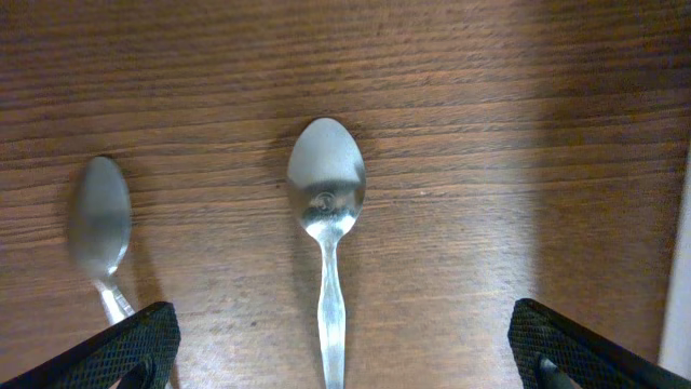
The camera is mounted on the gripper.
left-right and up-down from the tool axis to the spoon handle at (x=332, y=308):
left by 0.5 centimetres and down by 3.4 centimetres
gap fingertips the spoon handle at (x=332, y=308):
5.2 centimetres
